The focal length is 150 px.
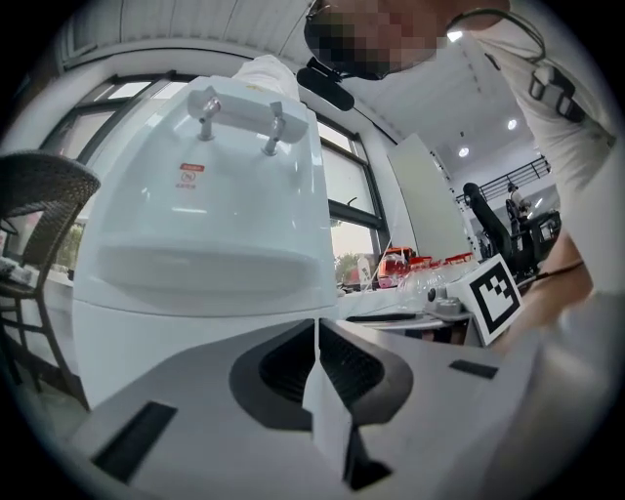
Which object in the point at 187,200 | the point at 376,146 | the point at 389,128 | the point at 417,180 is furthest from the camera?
the point at 389,128

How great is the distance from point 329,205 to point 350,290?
64.2 centimetres

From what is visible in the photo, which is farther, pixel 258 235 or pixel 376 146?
pixel 376 146

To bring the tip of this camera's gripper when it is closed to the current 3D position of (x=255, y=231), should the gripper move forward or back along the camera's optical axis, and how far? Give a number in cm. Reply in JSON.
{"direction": "forward", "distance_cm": 5.9}

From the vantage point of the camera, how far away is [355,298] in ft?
2.010

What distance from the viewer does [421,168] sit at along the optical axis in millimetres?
1123

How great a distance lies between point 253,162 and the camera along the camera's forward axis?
195 millimetres

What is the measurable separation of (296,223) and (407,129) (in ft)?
10.385

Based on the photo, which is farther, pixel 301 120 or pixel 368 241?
pixel 368 241

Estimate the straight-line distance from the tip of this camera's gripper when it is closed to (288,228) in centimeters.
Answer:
12.4

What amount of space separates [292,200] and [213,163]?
0.125 metres

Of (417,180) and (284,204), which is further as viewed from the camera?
(417,180)

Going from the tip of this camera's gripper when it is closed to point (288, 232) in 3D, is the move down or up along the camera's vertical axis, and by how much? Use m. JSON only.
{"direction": "up", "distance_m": 0.075}

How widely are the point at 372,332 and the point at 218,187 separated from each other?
21.7 cm

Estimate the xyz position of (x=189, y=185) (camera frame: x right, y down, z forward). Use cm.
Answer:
(-15.1, -7.8, 13.9)

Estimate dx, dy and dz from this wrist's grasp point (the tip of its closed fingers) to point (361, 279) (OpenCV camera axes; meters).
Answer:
(0.244, 0.111, 0.648)

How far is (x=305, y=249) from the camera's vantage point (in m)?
0.191

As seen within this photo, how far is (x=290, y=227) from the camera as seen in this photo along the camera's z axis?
0.195 metres

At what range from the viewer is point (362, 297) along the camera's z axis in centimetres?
63.5

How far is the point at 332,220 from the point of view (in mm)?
1223

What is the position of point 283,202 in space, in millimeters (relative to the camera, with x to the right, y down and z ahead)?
(-44, -66, 201)

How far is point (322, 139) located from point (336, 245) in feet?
3.670

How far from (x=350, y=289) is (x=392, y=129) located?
2669mm

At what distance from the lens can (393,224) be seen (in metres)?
1.354

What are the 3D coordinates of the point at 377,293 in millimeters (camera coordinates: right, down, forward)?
(319, 226, 697)

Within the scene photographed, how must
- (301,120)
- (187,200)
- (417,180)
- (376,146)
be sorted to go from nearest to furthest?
(187,200), (301,120), (417,180), (376,146)

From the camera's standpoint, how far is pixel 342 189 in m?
1.285
